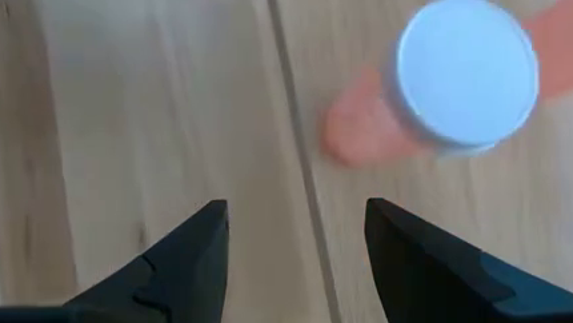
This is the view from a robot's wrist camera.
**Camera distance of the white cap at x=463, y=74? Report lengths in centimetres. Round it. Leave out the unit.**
7

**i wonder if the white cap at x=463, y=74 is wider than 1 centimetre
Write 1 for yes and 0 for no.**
1

